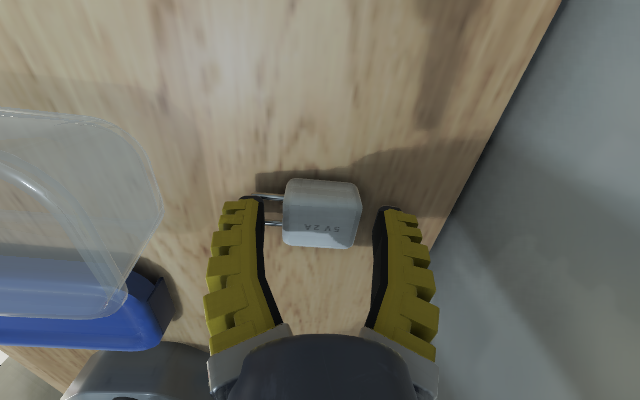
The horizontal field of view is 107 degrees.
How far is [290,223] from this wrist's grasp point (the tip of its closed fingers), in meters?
0.018

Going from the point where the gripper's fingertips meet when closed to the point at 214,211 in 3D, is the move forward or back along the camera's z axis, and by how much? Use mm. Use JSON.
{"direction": "forward", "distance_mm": 32}

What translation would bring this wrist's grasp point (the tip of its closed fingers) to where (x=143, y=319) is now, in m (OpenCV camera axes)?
(-0.132, 0.073, 0.055)

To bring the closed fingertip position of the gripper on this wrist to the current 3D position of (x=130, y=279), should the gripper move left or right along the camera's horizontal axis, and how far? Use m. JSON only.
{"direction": "left", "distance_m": 0.134}

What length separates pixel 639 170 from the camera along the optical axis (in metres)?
0.071

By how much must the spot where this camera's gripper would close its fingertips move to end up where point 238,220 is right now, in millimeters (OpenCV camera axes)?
(-37, -7, -16)

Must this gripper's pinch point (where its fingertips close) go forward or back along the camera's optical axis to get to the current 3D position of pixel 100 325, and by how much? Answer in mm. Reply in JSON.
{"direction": "forward", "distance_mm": 67}

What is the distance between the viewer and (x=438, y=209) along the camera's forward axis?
0.508 ft

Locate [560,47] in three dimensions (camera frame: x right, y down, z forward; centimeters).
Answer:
(9.8, -6.2, 9.7)

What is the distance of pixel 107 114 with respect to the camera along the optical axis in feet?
0.388

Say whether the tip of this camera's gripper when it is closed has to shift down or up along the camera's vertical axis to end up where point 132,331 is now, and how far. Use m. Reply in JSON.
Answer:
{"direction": "down", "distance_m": 0.092}

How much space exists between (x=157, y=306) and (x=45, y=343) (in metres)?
0.106

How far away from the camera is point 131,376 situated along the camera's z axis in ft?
0.729

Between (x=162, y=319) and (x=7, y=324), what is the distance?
116 millimetres

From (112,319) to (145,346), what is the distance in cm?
3.8

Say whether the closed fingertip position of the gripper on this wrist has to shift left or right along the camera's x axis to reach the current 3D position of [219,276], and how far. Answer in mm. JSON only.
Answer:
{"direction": "left", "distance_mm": 35}

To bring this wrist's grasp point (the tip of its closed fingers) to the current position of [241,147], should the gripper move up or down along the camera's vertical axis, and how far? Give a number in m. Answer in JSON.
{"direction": "up", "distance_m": 0.045}

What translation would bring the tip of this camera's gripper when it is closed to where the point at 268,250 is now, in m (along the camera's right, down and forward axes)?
(-0.038, 0.021, 0.053)

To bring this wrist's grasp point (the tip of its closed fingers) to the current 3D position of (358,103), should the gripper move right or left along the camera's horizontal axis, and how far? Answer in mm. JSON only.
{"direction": "right", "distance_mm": 19}

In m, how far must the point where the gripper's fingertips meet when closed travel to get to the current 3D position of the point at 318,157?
0.042
